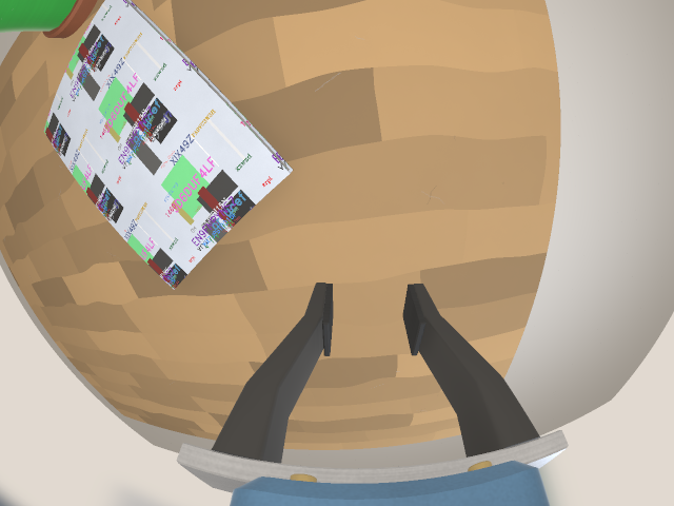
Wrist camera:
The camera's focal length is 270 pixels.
- the point at [578, 98] depth estimate: 30 in
- the book located at [157, 142] depth estimate: 6 in
- the point at [364, 317] depth estimate: 9 in
- the point at [361, 353] depth estimate: 10 in
- the point at [329, 260] depth estimate: 8 in
- the point at [97, 121] depth estimate: 5 in
- the point at [139, 358] distance to camera: 12 in
- the point at [114, 392] distance from lens: 16 in
